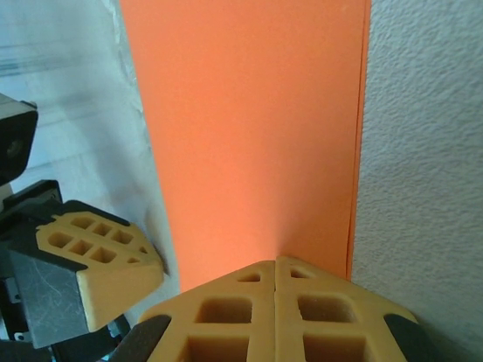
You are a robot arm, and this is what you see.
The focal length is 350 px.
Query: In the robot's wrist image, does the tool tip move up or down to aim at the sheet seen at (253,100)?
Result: up
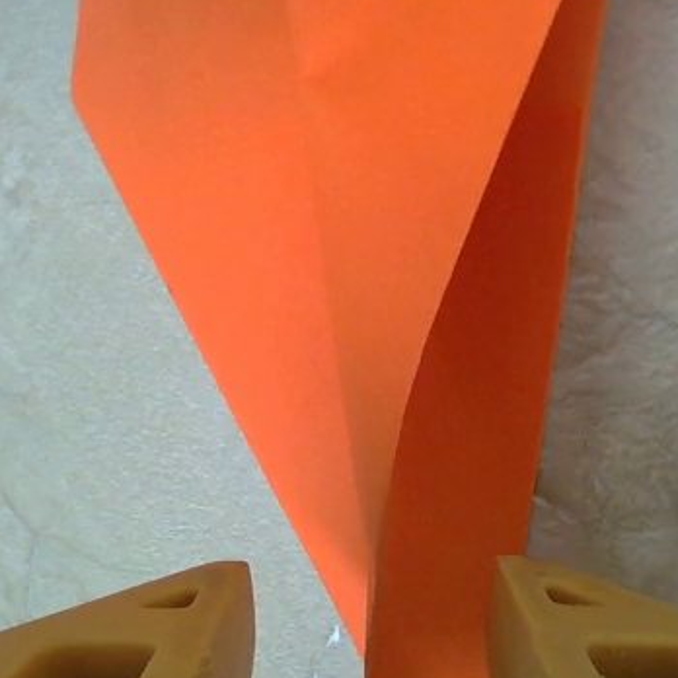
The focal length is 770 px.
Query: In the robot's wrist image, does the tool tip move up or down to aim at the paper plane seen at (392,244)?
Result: up
